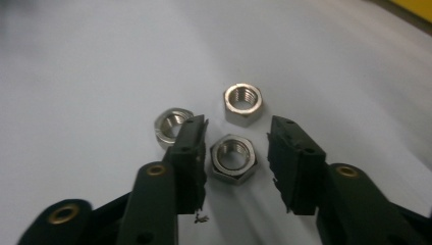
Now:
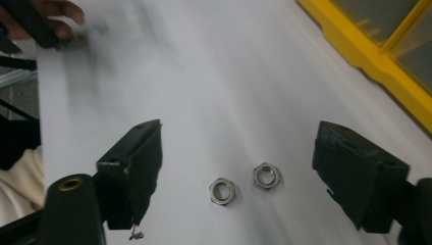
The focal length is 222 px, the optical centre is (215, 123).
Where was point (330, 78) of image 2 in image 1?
out of view
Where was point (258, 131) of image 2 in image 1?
[229, 57]
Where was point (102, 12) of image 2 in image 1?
out of view
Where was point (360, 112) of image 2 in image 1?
[358, 28]
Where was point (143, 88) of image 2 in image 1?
[71, 25]
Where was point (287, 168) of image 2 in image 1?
[274, 96]
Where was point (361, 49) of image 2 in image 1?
out of view
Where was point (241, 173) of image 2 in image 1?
[208, 107]
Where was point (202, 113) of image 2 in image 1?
[151, 45]
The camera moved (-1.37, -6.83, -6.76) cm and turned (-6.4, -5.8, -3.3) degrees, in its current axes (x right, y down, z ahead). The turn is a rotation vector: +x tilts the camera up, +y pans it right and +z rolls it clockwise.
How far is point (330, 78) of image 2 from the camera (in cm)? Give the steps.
In image 1: out of view, so can't triangulate
Depth ≈ 22.5 cm
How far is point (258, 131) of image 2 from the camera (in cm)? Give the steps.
In image 1: (229, 57)
Lens distortion: small
With the camera's turn undone = (229, 57) rotated by (6.4, 5.8, 3.3) degrees = (258, 30)
Shift in y = 30 - 131 = -101 px
Pixels from centre = 30 - 123 = -93 px
Depth = (focal length × move down - pixels from centre × move ahead) / shift = (222 × (-6.83) - (-93) × (-6.76)) / (-101) = (-1516.26 - 628.68) / (-101) = -2144.94 / (-101) = 21.2 cm
